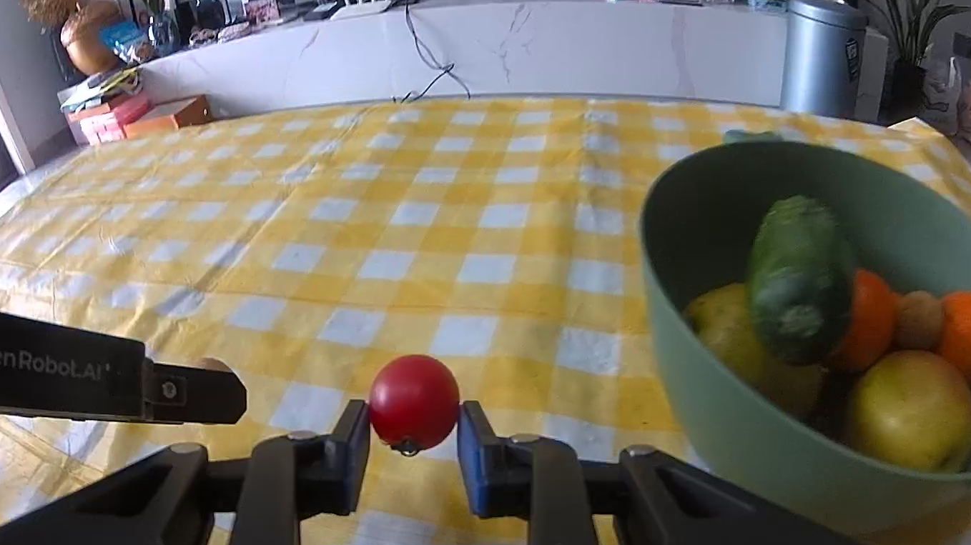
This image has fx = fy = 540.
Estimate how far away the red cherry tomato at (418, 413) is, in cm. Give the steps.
Real size ≈ 2.7 cm
Opposite edges: (392, 360), (435, 446)
Size in pixels = √((435 − 392)² + (446 − 360)²) = 96 px
Distance from the camera = focal length × real size ÷ size in pixels = 540 × 2.7 ÷ 96 = 15.2 cm
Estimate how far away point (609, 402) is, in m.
0.23
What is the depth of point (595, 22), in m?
1.44
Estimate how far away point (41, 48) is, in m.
2.10
